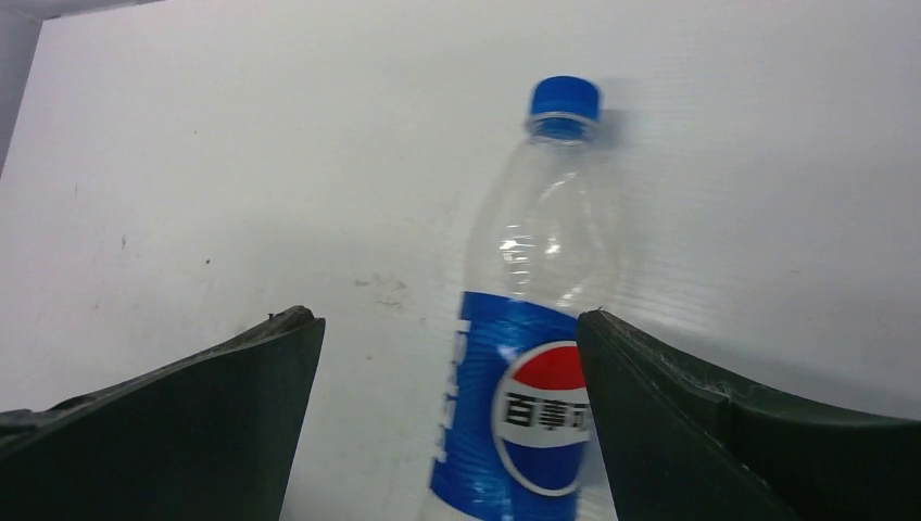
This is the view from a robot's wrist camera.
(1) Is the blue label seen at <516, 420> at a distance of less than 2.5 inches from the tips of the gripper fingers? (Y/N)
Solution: Y
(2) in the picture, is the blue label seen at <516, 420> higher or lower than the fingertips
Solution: lower
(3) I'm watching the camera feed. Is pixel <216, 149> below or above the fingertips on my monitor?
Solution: above
